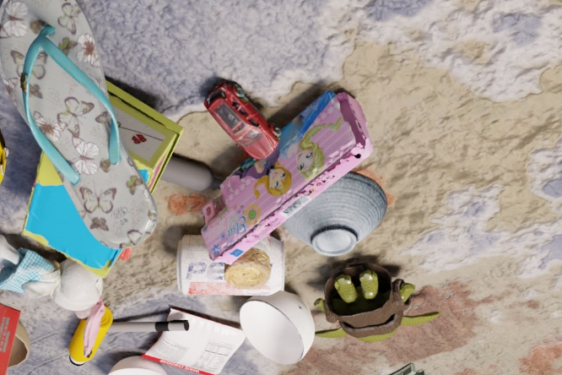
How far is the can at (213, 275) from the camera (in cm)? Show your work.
Opposite edges: (176, 264), (285, 266)
Actual size: about 14.1 cm
Apparent size = sqrt((285 - 176)^2 + (266 - 264)^2) = 109 px
Focal length: about 770 px
Depth = focal length * actual size / apparent size = 770 * 14.1 / 109 = 99.6 cm
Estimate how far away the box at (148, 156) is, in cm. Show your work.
Opposite edges: (132, 95), (62, 253)
Actual size: about 19.3 cm
Apparent size = sqrt((132 - 62)^2 + (253 - 95)^2) = 173 px
Depth = focal length * actual size / apparent size = 770 * 19.3 / 173 = 85.9 cm
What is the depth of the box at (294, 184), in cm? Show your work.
Opposite edges: (206, 246), (362, 110)
Actual size: about 22.6 cm
Apparent size = sqrt((362 - 206)^2 + (246 - 110)^2) = 207 px
Depth = focal length * actual size / apparent size = 770 * 22.6 / 207 = 84.1 cm
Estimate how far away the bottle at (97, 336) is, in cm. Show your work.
Opposite edges: (105, 306), (72, 364)
Actual size: about 10.4 cm
Apparent size = sqrt((105 - 72)^2 + (364 - 306)^2) = 67 px
Depth = focal length * actual size / apparent size = 770 * 10.4 / 67 = 119.5 cm
